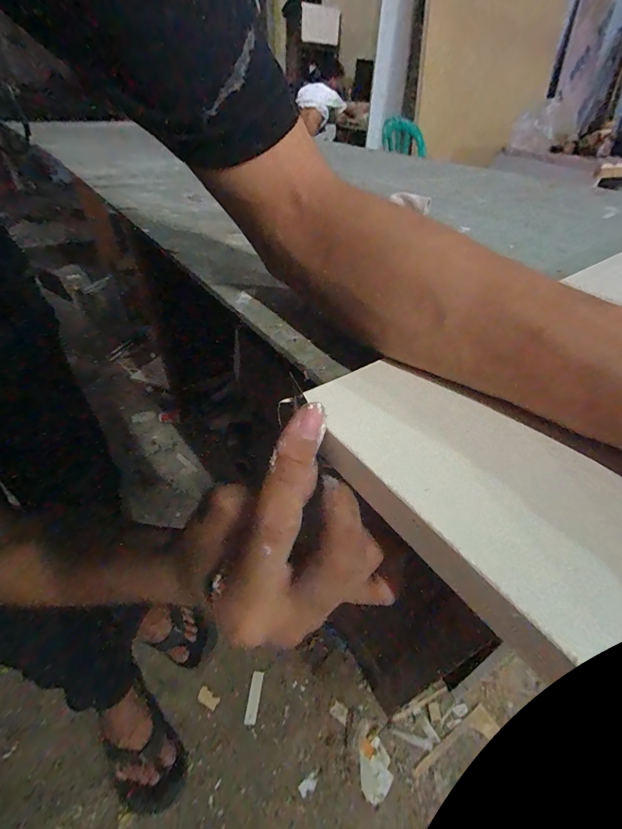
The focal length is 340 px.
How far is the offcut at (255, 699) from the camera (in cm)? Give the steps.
Endpoints: (258, 671), (248, 727)
Physical size ≈ 11.7 cm
Size in the image = √((258 − 248)² + (727 − 671)²) = 57 px
Depth = focal length × physical size / size in the image = 340 × 11.7 / 57 = 69.8 cm
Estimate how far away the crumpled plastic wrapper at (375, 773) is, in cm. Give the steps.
Endpoints: (372, 729), (378, 806)
Physical size ≈ 14.3 cm
Size in the image = √((378 − 372)² + (806 − 729)²) = 77 px
Depth = focal length × physical size / size in the image = 340 × 14.3 / 77 = 63.1 cm
